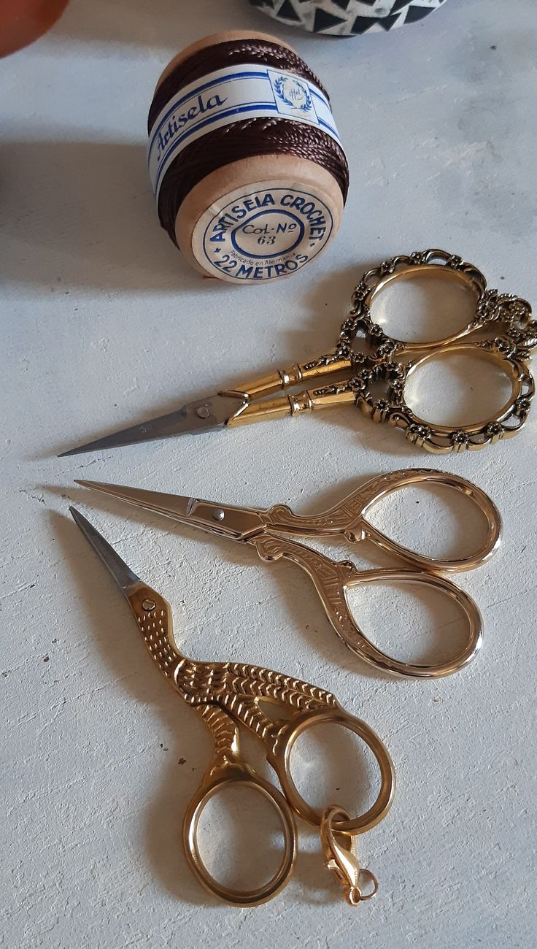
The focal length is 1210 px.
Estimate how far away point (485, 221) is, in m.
0.295
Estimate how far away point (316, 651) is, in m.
0.249
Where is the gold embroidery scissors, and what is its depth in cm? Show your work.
Pixel: (330, 570)
Endpoints: (76, 482), (476, 604)
Size in pixels = √((476 - 76)² + (604 - 482)²) = 418 px
Actual size ≈ 8.8 cm
Distance from the camera = focal length × actual size / size in pixels = 1210 × 8.8 / 418 = 25.5 cm
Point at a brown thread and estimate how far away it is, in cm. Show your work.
Pixel: (242, 130)
Endpoints: (163, 179), (325, 94)
Size in pixels = √((325 - 163)² + (179 - 94)²) = 183 px
Actual size ≈ 3.9 cm
Distance from the camera = focal length × actual size / size in pixels = 1210 × 3.9 / 183 = 25.8 cm
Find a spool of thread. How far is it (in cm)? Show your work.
Pixel: (245, 158)
Endpoints: (222, 33), (268, 280)
Size in pixels = √((268 - 222)² + (280 - 33)²) = 251 px
Actual size ≈ 5.3 cm
Distance from the camera = focal length × actual size / size in pixels = 1210 × 5.3 / 251 = 25.5 cm
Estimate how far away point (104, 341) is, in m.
0.280
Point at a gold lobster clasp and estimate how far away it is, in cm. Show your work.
Pixel: (344, 858)
Endpoints: (325, 809), (362, 901)
Size in pixels = √((362 - 325)² + (901 - 809)²) = 99 px
Actual size ≈ 1.8 cm
Distance from the camera = focal length × actual size / size in pixels = 1210 × 1.8 / 99 = 22.0 cm
